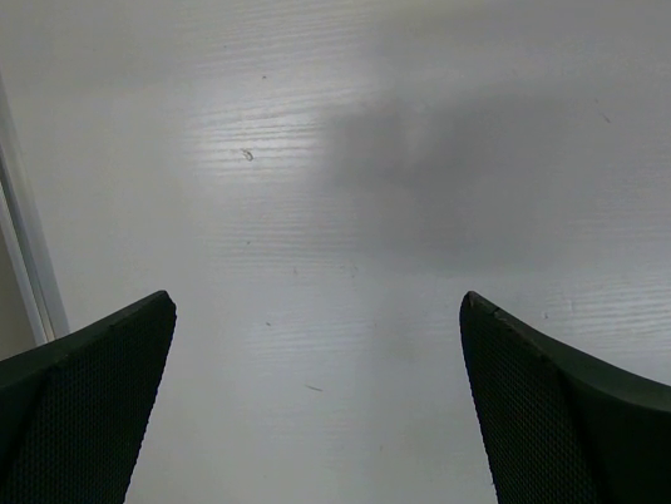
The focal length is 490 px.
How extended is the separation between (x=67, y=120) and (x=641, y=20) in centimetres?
34.7

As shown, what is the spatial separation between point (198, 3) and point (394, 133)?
0.455ft

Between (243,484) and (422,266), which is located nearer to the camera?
(422,266)

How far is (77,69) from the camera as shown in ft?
0.998

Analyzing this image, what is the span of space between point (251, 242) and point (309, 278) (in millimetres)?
45

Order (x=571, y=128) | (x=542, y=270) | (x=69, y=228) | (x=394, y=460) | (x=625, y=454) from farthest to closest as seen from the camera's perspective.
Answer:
(x=394, y=460), (x=69, y=228), (x=542, y=270), (x=571, y=128), (x=625, y=454)

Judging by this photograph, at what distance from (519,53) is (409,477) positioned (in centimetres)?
29.9

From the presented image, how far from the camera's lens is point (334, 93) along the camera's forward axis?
29.3cm

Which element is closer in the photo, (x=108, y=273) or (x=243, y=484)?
(x=108, y=273)

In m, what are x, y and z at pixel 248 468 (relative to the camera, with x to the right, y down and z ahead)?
(-0.067, 0.166, 0.380)

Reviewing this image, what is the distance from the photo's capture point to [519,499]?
100 millimetres

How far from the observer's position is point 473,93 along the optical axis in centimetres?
28.5

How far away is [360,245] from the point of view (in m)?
0.319

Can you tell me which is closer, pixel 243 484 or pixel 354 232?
pixel 354 232

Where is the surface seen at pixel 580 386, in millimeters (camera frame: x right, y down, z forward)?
(39, 21, 78)

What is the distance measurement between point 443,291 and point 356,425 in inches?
4.72

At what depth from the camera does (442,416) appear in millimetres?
349

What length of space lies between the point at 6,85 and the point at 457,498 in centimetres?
42.4

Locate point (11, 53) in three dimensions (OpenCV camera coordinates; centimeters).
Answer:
(-20.5, -12.6, 30.5)

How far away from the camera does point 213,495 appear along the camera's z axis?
0.392 m

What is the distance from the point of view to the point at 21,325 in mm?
372

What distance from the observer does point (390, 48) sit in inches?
11.10

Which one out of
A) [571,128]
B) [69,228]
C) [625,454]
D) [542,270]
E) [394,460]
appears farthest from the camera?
[394,460]
